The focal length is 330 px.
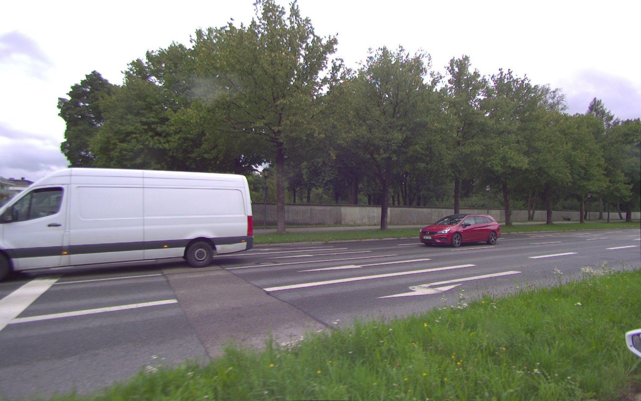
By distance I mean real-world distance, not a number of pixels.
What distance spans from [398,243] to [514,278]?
8417 millimetres

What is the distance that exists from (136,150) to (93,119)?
11.4 m

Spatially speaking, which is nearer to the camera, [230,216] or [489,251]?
[230,216]

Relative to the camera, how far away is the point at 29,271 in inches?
334

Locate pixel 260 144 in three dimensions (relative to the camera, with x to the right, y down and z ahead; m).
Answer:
(-3.36, -3.05, 17.79)

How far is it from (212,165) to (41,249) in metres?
18.7

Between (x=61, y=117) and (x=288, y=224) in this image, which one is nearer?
(x=288, y=224)

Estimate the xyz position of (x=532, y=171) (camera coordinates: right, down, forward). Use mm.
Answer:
(18784, -2670, 29409)

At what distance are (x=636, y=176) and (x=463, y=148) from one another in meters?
42.5

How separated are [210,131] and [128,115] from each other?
26.3 feet

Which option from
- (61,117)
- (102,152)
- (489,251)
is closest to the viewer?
(489,251)

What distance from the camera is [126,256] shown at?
823cm

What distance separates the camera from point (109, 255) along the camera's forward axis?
26.4ft

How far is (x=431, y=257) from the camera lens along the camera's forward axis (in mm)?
10534

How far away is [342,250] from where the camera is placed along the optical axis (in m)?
12.7

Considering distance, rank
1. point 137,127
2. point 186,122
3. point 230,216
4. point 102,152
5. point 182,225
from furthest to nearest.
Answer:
1. point 102,152
2. point 137,127
3. point 186,122
4. point 230,216
5. point 182,225

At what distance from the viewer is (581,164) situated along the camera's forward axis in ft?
107

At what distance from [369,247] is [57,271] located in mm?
10574

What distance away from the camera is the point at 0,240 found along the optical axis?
7.09 m

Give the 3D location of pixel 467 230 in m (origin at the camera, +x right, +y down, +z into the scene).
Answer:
(6.75, 1.21, 15.31)

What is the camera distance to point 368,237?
62.3 ft

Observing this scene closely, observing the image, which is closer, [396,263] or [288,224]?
[396,263]

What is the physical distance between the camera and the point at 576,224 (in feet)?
106
